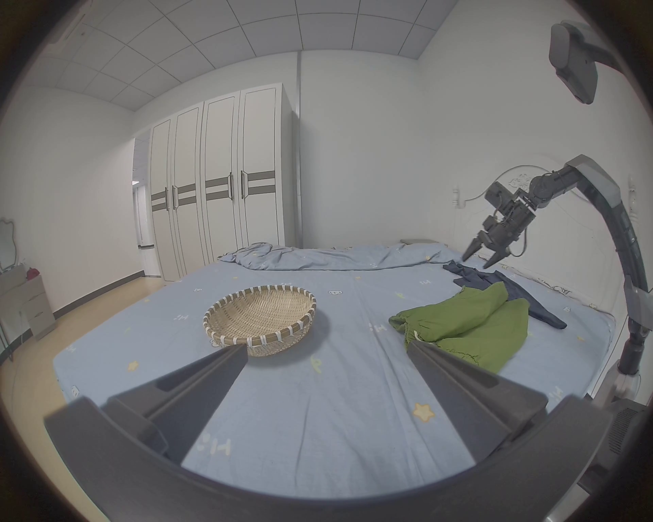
Need the farther of the spot at pixel (474, 301) and the spot at pixel (378, 248) from the camera.
The spot at pixel (378, 248).
Which of the spot at pixel (486, 285) and the spot at pixel (298, 147) is at the greater distance from the camera?
The spot at pixel (298, 147).
Using depth, how far is the spot at pixel (378, 248) from the spot at pixel (486, 285), in cm?
66.8 centimetres.
Where along the depth axis is the spot at pixel (320, 402), counting from the camera, in cm?
24.0 centimetres.
By how much does the camera's distance to the spot at pixel (331, 180) exceed its distance to the spot at pixel (460, 247), in cm?
50.0 centimetres.
What is the direct line distance between the spot at pixel (320, 402) and the spot at pixel (460, 247), in cm?
161.5 centimetres.
If you stretched a string from the spot at pixel (474, 301) straight to the spot at pixel (298, 147), how long would it be, in cm?
199.9 centimetres.
